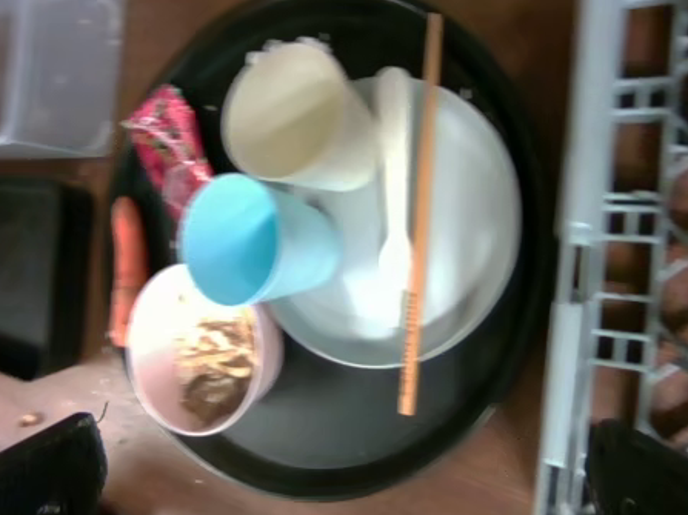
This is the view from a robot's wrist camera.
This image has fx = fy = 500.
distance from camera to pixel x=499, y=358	0.299 metres
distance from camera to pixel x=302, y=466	0.357 metres
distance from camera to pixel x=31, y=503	0.074 metres
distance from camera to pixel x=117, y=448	0.441 metres
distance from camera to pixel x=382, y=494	0.334 metres
